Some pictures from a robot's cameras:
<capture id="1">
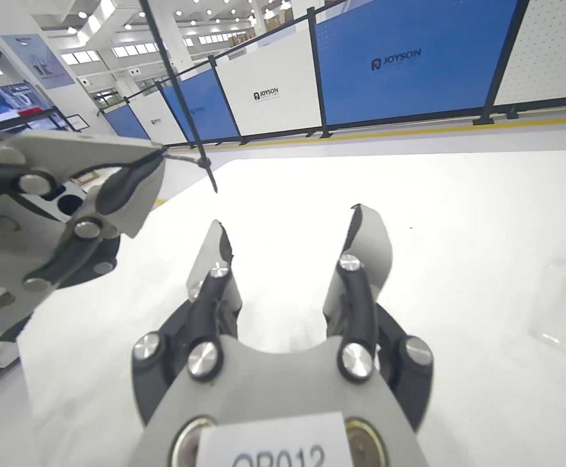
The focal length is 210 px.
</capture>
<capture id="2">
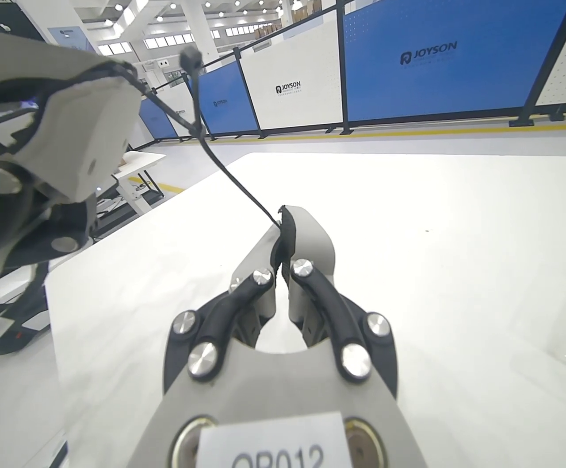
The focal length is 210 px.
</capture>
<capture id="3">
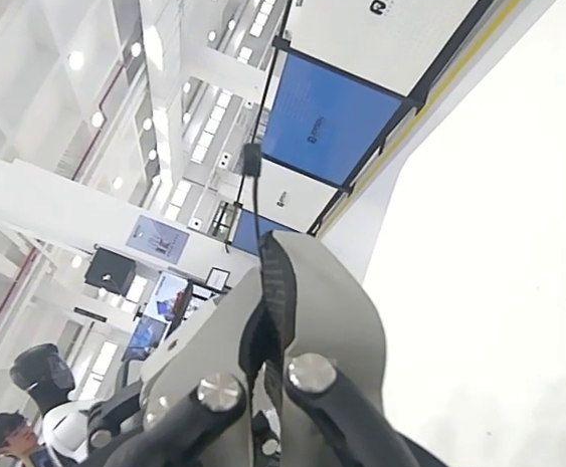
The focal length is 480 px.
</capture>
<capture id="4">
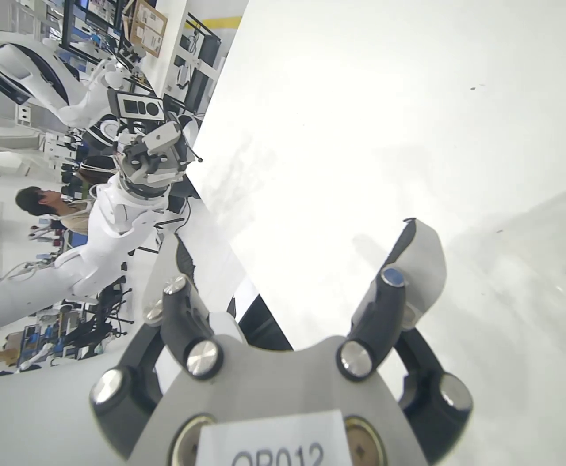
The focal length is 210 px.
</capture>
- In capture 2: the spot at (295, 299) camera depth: 0.09 metres
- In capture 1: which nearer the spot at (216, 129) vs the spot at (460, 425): The spot at (460, 425)
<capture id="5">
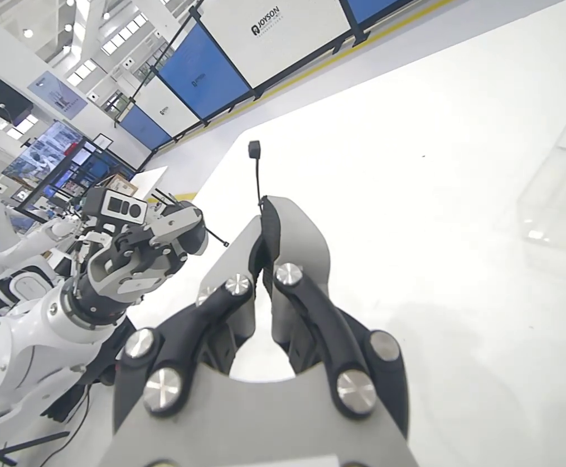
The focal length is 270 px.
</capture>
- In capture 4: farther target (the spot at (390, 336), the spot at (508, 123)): The spot at (508, 123)
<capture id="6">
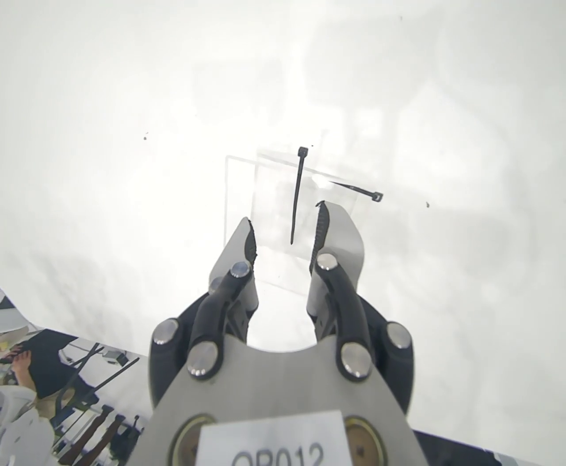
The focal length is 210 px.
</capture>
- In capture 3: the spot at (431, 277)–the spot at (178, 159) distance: 6.90 metres
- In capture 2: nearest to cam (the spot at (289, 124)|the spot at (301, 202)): The spot at (301, 202)
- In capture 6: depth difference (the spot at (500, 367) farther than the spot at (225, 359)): 0.12 metres
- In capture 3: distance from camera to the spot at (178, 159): 7.02 metres
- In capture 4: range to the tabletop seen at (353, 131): 0.26 metres
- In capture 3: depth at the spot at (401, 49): 2.89 metres
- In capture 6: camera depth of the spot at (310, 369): 0.06 metres
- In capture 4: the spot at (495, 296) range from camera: 0.16 metres
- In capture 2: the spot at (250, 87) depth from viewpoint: 2.72 metres
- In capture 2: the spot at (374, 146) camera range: 1.86 metres
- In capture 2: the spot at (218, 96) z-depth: 3.12 metres
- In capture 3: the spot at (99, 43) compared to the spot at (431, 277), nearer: The spot at (431, 277)
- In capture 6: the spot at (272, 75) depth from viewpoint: 0.13 metres
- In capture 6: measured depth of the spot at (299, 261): 0.19 metres
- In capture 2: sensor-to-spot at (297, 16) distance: 4.22 metres
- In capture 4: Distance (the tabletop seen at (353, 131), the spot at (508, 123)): 0.14 metres
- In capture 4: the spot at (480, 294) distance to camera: 0.17 metres
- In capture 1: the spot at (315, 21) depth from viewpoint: 1.70 metres
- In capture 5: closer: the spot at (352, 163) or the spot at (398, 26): The spot at (352, 163)
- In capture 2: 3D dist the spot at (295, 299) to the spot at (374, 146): 2.09 metres
